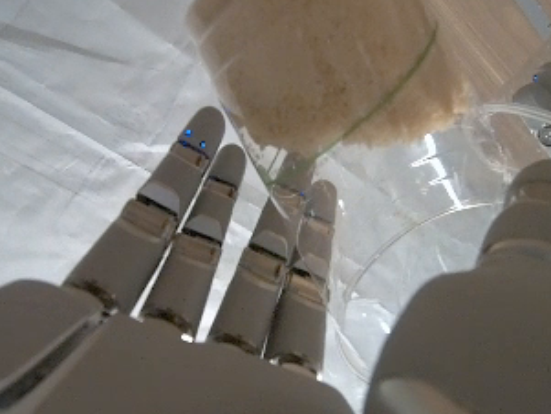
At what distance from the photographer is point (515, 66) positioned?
45.7 cm

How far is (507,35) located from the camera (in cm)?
42.0

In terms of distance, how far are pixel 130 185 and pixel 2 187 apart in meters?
0.16

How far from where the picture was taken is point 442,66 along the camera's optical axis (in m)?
0.11

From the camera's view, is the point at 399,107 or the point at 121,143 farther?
the point at 121,143

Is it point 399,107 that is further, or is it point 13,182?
point 13,182

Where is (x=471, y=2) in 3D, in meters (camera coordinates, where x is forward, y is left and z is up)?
(0.411, -0.183, 0.175)

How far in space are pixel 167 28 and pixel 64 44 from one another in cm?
12.2

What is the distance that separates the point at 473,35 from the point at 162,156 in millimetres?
390

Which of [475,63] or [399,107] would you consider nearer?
[399,107]

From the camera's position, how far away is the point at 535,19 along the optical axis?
376 millimetres

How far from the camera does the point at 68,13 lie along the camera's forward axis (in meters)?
0.48

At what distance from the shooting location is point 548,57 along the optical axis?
406 mm

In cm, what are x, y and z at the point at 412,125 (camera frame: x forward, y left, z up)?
(11.1, -3.6, 1.9)

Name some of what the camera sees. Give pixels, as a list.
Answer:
- sugar (332,44)

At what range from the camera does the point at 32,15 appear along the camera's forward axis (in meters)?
0.47

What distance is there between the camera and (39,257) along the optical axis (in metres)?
0.54

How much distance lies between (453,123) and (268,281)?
0.212 ft
